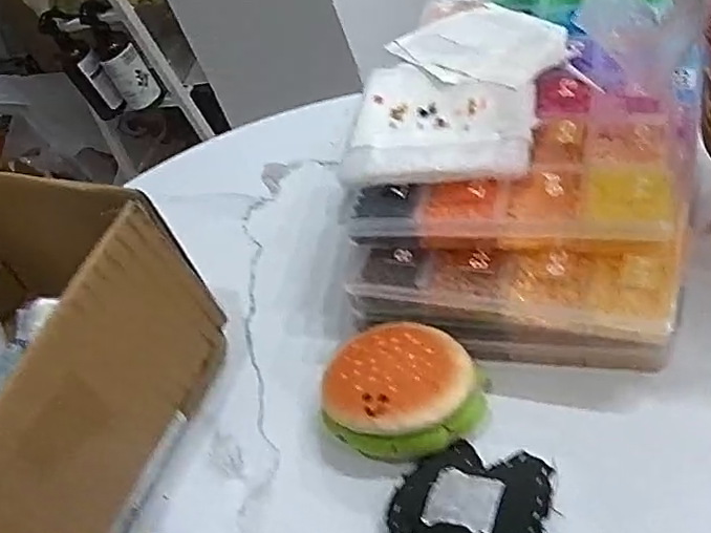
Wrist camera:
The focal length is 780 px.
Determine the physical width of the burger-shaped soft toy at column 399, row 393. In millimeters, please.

Edge to edge, the burger-shaped soft toy at column 399, row 393 spans 59 millimeters.

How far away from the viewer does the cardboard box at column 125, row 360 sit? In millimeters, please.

From the look of it, the cardboard box at column 125, row 360 is 282 millimeters from the camera.

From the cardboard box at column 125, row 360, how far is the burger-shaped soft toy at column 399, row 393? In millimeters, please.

distance from the cardboard box at column 125, row 360 to the burger-shaped soft toy at column 399, row 393 is roughly 103 millimeters

